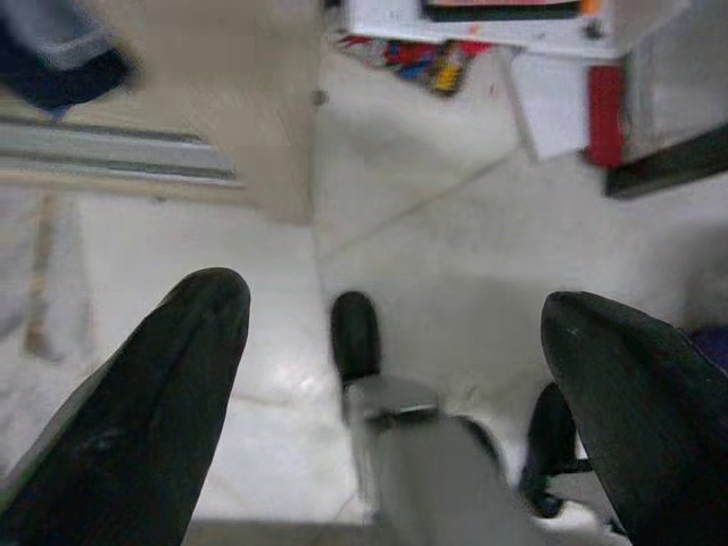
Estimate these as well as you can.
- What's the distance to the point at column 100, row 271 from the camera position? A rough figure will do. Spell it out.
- Sixty-three centimetres
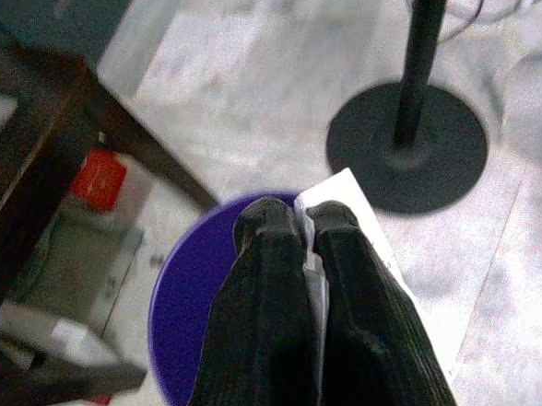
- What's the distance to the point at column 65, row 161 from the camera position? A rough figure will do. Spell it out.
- Thirty-nine centimetres
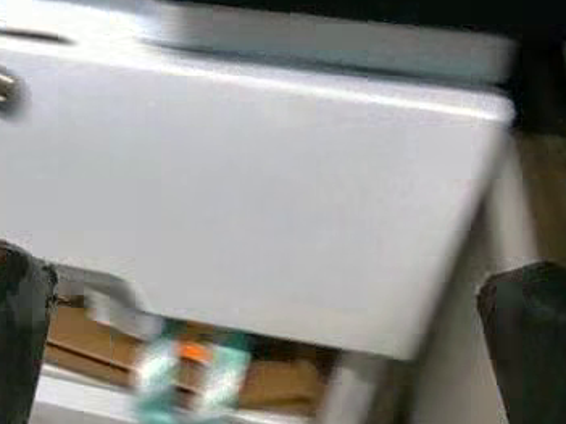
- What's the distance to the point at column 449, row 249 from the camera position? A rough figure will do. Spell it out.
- Thirty centimetres
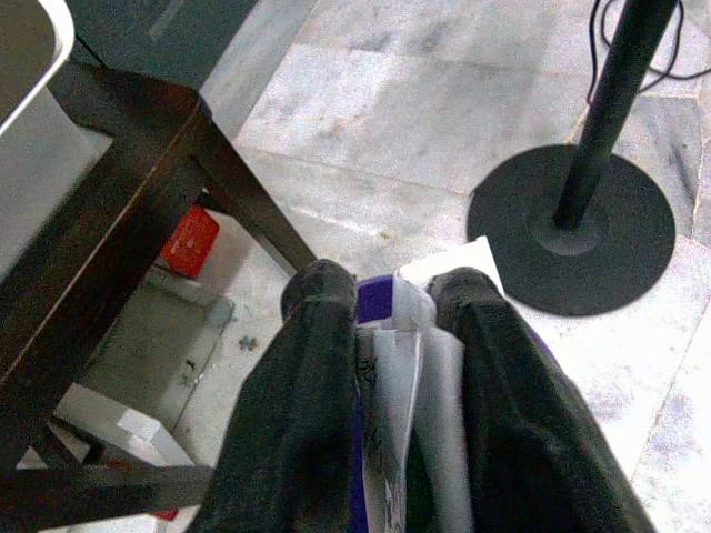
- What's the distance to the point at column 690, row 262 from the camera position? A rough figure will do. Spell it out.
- Sixty-three centimetres
